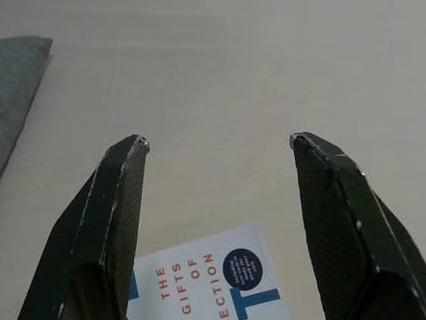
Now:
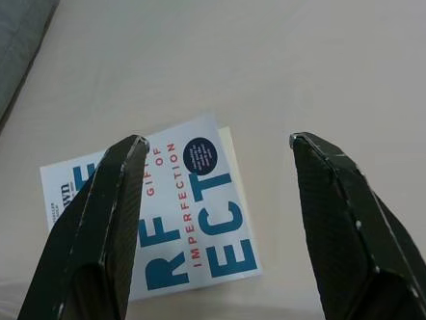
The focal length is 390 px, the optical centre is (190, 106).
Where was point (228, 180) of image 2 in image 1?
[276, 297]
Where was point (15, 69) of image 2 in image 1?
[2, 155]
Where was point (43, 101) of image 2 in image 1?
[36, 192]
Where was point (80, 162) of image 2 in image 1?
hidden
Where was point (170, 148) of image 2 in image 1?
[207, 260]
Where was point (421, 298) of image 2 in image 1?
on the gripper
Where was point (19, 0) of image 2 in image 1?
[8, 78]
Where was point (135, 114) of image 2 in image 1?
[148, 211]
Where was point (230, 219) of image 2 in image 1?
out of view
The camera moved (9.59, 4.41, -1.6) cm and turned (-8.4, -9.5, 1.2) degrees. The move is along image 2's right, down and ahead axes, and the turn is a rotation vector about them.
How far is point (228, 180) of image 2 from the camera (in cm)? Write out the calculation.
Match in image 1: (276, 297)
Lens distortion: small
Without the rotation = (276, 297) rotated by (8.4, 9.5, -1.2) degrees = (343, 236)
Shift in x = 343 - 228 = 115 px
Pixels from centre = 343 - 190 = 153 px
Depth = (focal length × move right - pixels from centre × move ahead) / shift = (390 × 9.59 - 153 × (-1.6)) / 115 = (3740.1 - (-244.8)) / 115 = 3984.9 / 115 = 34.7 cm
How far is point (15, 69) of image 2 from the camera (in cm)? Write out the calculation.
Match in image 1: (2, 155)
Lens distortion: small
Without the rotation = (2, 155) rotated by (8.4, 9.5, -1.2) degrees = (78, 99)
Shift in x = 78 - 15 = 63 px
Pixels from centre = 78 - 190 = -112 px
Depth = (focal length × move right - pixels from centre × move ahead) / shift = (390 × 9.59 - (-112) × (-1.6)) / 63 = (3740.1 - 179.2) / 63 = 3560.9 / 63 = 56.5 cm
